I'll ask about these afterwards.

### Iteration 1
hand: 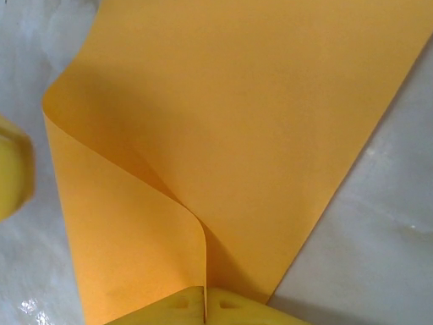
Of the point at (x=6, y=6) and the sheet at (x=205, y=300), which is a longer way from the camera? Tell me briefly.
The point at (x=6, y=6) is farther.

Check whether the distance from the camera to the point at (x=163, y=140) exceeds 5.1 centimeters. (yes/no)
yes

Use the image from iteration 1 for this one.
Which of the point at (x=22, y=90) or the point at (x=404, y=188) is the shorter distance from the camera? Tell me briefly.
The point at (x=404, y=188), it seems.


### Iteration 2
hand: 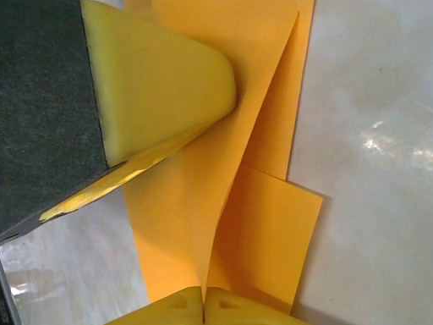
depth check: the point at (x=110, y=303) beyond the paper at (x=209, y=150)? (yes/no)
yes

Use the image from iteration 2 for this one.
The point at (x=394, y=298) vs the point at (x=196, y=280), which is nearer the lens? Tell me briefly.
The point at (x=394, y=298), I think.

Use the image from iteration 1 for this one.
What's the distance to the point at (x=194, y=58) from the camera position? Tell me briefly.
It's 9.4 centimeters away.

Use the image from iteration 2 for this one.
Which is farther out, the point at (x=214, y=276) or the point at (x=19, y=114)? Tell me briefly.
It's the point at (x=214, y=276).

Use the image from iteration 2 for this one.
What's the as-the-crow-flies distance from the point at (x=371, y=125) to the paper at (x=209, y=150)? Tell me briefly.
roughly 4.7 centimeters

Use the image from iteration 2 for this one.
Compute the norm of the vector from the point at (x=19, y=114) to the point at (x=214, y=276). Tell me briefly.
Somewhere around 6.8 centimeters.

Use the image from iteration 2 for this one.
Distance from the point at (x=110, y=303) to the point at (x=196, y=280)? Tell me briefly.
approx 7.3 centimeters

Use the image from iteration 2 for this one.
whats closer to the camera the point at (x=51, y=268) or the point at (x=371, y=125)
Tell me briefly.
The point at (x=371, y=125) is nearer the lens.

